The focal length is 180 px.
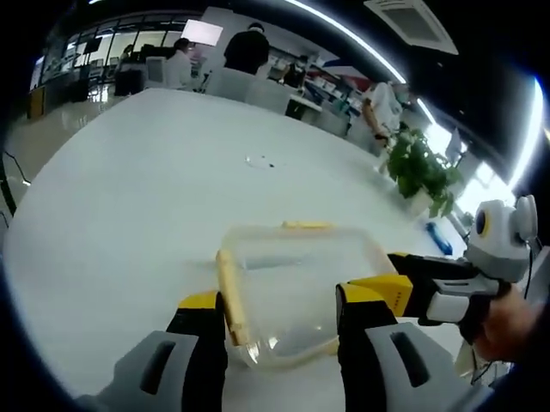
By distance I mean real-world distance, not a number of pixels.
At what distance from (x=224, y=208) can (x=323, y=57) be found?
18.381 feet

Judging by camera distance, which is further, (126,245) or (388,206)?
(388,206)

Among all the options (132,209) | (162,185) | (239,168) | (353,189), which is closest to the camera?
(132,209)

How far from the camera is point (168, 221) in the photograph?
183 mm

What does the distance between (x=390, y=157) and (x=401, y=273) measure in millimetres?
524

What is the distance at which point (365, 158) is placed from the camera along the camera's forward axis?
3.072 ft

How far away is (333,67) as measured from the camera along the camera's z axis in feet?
13.043

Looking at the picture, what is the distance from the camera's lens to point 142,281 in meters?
0.121

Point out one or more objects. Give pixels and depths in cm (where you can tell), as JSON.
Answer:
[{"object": "yellow latch", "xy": [230, 296], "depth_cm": 9.4}, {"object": "smooth white table", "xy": [147, 196], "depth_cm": 19.0}, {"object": "clear container", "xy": [296, 293]}, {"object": "potted plant", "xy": [421, 171], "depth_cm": 48.5}]

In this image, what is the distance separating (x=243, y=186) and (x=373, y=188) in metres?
0.481

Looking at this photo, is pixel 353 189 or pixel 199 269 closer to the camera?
pixel 199 269

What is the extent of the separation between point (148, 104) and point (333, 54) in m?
5.534

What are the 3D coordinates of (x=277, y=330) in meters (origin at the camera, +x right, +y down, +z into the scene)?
(-0.003, 0.115, 0.139)

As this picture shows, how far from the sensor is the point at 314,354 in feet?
0.416

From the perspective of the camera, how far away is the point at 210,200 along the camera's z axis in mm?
236

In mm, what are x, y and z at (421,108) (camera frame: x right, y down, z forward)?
(4266, -2944, 3658)

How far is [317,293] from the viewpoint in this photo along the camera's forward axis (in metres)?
0.185

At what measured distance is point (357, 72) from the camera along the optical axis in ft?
13.251
